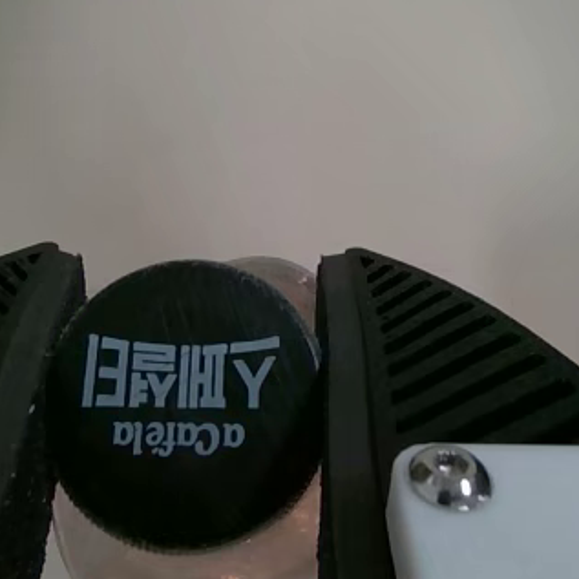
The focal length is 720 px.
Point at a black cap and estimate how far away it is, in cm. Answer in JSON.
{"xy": [183, 388], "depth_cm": 9.5}
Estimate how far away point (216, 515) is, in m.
0.091
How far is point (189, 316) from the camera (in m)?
0.099
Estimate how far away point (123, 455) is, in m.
0.092
